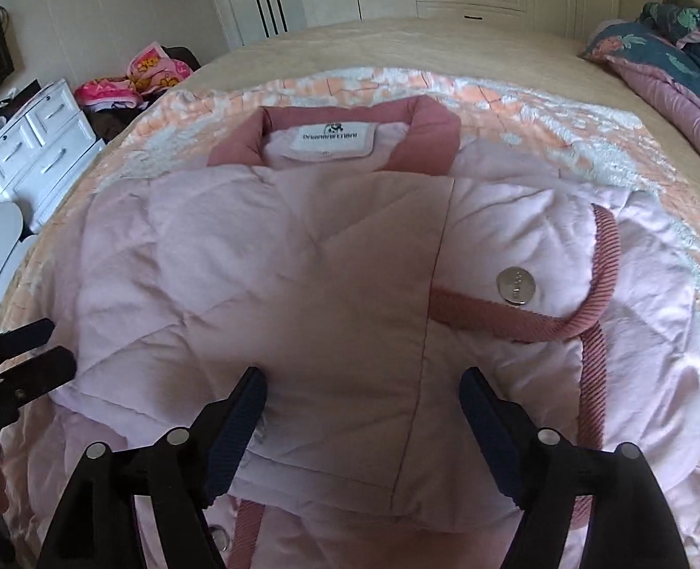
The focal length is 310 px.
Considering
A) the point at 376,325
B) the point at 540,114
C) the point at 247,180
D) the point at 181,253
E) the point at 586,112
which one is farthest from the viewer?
the point at 586,112

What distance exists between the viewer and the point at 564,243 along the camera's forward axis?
10.0 centimetres

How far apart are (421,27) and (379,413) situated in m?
1.174

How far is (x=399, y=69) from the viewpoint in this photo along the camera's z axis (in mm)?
392

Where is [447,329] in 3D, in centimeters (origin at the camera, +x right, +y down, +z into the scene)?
(3.5, 1.6, 10.7)

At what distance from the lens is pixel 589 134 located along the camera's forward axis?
10.89 inches

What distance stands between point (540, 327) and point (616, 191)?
0.463ft

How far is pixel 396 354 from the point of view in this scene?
0.106 metres

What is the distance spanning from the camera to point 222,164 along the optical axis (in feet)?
0.830

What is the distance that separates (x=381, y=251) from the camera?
0.122 m

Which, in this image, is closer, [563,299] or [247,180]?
[563,299]

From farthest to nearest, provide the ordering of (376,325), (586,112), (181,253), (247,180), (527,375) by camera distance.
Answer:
(586,112), (247,180), (181,253), (376,325), (527,375)

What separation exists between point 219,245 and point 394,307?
0.265 feet

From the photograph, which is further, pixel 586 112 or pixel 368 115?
pixel 586 112

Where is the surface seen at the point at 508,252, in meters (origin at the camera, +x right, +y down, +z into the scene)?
(0.060, -0.013, 0.108)

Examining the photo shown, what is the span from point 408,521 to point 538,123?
0.388m

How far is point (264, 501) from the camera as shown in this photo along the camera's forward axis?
10.5 centimetres

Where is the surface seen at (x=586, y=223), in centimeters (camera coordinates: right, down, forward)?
(9.7, -2.6, 10.0)

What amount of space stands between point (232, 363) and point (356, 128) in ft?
0.796

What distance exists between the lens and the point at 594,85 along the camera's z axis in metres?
0.421

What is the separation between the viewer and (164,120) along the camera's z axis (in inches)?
17.80

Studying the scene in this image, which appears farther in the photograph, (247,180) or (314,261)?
(247,180)

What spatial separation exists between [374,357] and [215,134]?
1.401 feet
